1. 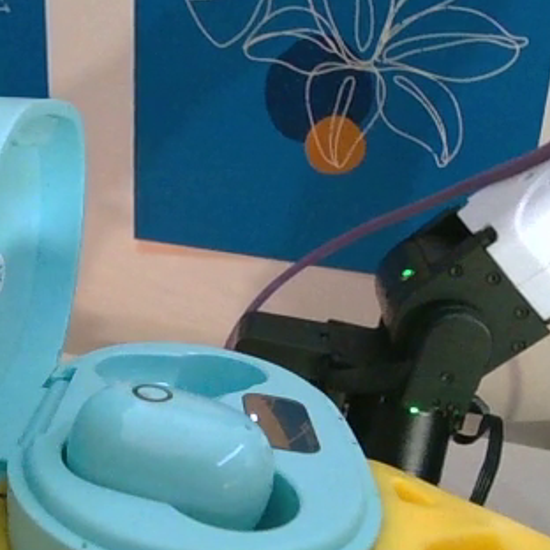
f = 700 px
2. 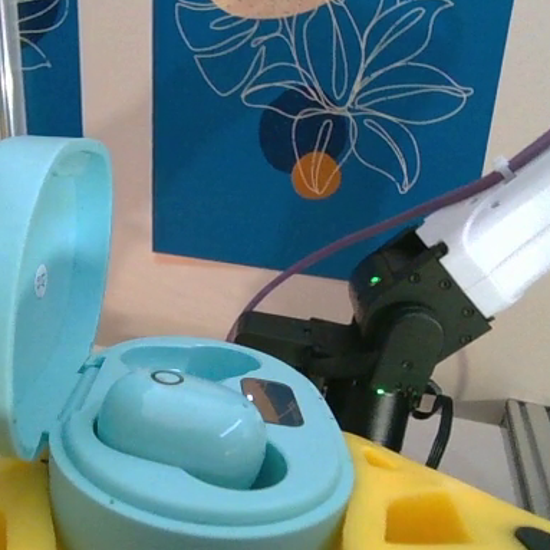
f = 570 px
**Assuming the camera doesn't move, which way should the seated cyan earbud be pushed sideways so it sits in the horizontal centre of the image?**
Right

